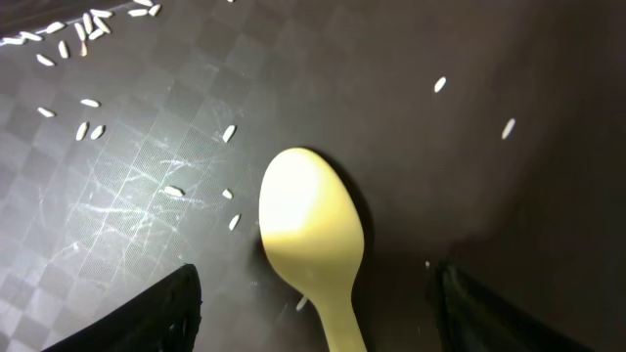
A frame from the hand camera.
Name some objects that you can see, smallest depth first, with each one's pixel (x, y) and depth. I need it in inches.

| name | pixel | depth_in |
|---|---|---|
| yellow spoon | [311, 229] | 4.3 |
| white rice grain | [87, 20] | 4.4 |
| white rice grain | [55, 26] | 4.5 |
| white rice grain | [64, 52] | 4.5 |
| white rice grain | [83, 128] | 4.6 |

